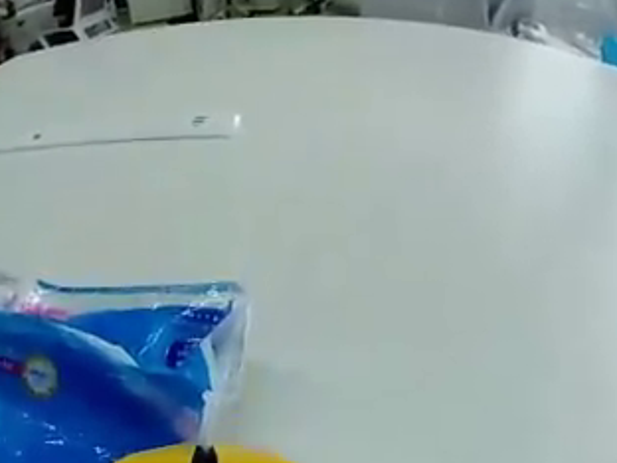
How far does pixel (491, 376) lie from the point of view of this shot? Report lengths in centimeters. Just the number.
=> 18.7
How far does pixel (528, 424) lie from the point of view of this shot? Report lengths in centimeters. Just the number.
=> 16.6
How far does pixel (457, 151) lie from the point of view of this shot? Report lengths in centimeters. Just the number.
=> 35.9
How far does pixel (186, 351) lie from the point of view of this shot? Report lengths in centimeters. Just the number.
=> 14.2
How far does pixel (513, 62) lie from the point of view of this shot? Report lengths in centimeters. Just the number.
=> 63.6
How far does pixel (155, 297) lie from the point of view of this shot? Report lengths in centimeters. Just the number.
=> 16.7
